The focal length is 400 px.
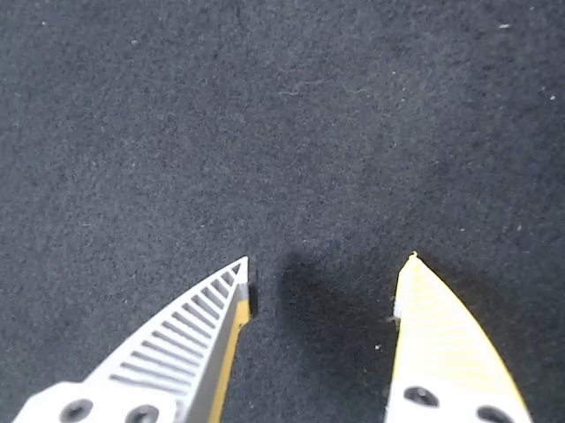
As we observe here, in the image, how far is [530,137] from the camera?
13.6cm

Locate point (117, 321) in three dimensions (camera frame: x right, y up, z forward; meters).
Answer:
(-0.072, -0.047, 0.177)

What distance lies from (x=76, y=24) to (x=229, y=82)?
0.089 m

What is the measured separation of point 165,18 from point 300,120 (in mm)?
80

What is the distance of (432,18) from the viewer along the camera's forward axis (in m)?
0.148

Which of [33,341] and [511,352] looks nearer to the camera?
[511,352]

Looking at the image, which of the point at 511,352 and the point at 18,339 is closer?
the point at 511,352

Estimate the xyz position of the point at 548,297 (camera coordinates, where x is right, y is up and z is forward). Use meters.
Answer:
(0.089, -0.028, 0.134)

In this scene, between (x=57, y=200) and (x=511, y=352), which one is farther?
(x=57, y=200)

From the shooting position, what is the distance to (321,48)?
0.159 m

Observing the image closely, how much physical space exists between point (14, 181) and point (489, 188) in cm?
21.2

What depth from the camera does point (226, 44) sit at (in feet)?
0.558

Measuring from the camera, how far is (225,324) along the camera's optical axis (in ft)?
0.345

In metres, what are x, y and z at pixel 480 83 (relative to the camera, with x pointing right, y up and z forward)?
(0.070, 0.046, 0.141)

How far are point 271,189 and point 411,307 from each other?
0.250 ft

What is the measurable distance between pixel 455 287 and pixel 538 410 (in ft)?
0.155

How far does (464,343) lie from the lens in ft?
0.299

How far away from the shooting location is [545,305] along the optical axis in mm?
134

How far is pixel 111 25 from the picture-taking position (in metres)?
0.187

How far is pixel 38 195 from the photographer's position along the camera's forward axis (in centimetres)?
19.2
